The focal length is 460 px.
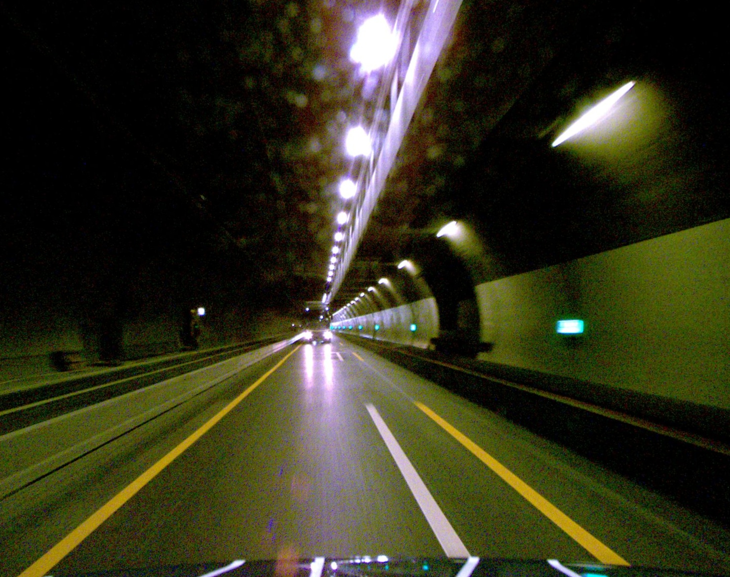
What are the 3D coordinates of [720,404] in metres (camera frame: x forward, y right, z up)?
(7.67, 5.57, -1.86)

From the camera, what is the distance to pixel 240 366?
1588cm

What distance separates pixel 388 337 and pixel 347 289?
6029 millimetres

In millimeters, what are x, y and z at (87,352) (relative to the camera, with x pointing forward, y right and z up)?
(18648, -12162, -2770)

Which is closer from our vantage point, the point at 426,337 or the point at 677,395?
the point at 677,395

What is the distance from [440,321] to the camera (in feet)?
84.5

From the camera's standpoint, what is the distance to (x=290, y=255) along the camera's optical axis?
41.3 m

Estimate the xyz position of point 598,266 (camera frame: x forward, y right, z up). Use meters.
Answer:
(10.97, 5.20, 0.46)

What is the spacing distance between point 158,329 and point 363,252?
14640mm

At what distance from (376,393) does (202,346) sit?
96.1 feet

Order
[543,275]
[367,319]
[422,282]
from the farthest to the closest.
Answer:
[367,319] > [422,282] > [543,275]

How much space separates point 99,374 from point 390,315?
94.6 ft

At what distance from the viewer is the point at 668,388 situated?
8.82 m

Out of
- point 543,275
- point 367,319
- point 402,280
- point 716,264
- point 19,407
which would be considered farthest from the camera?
point 367,319

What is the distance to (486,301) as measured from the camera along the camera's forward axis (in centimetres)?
1825

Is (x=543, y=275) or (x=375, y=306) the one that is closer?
(x=543, y=275)

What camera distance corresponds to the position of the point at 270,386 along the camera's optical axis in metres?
12.3

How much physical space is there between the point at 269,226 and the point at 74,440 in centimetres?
2478

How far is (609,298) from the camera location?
10841 mm

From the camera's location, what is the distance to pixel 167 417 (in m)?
8.14

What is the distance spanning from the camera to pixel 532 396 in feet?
33.8

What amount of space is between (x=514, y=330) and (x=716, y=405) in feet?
26.9

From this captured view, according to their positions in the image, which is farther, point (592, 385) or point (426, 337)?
point (426, 337)
